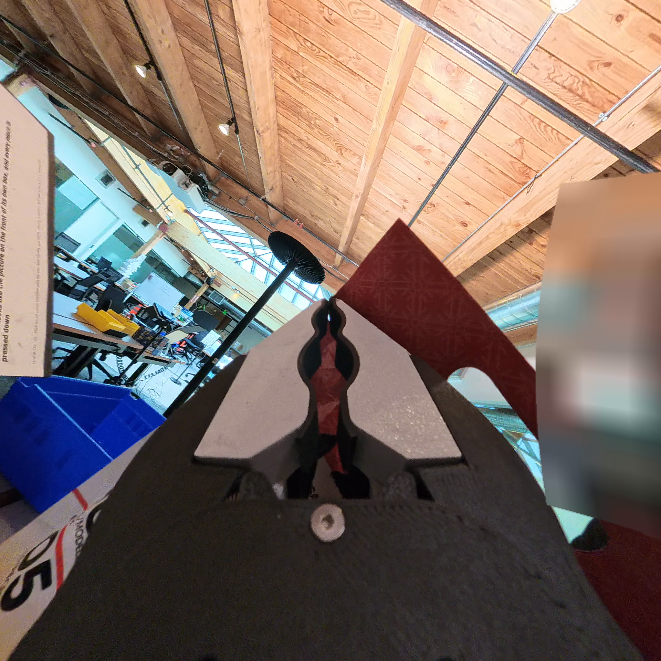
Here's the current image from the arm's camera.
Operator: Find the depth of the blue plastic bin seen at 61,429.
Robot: Looks like 35.8 cm.
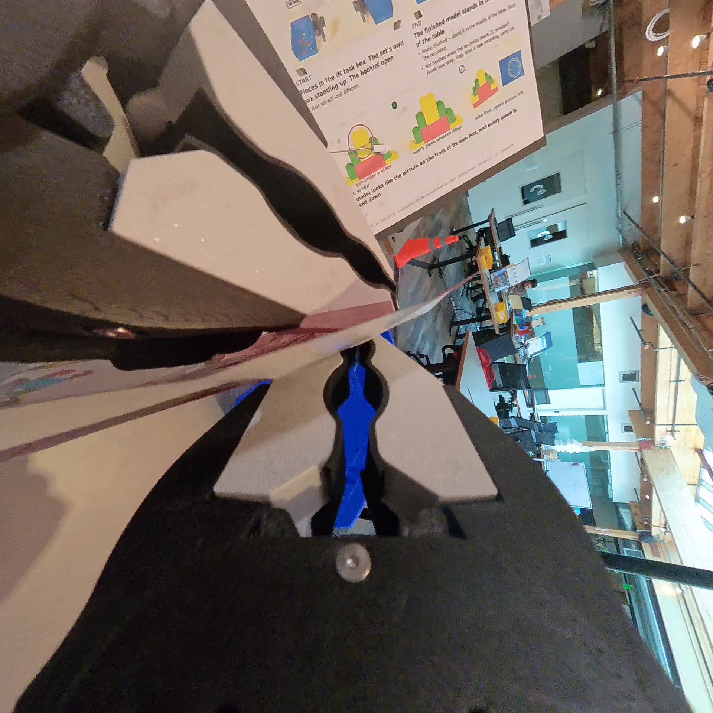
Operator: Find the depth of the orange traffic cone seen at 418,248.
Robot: Looks like 313.4 cm.
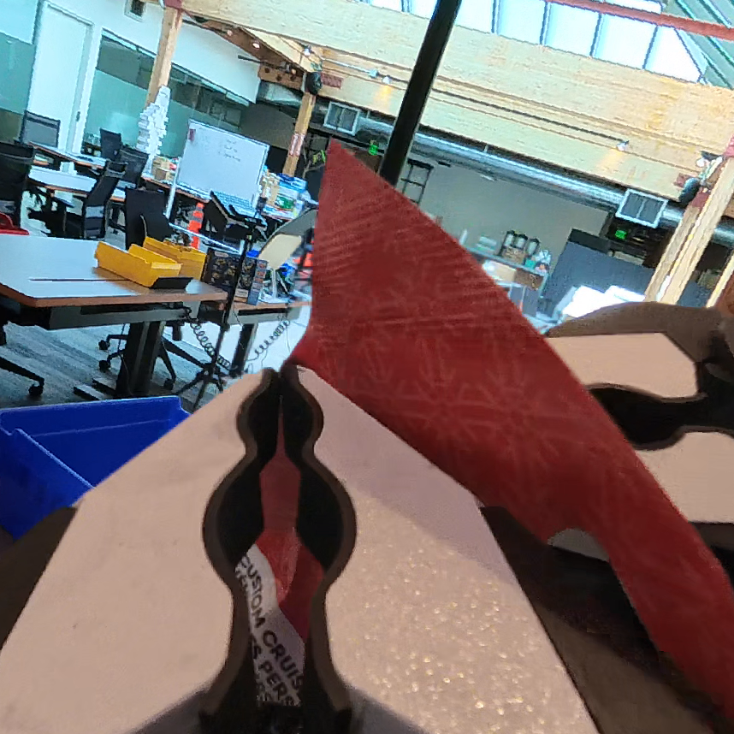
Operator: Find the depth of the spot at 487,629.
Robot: Looks like 7.6 cm.
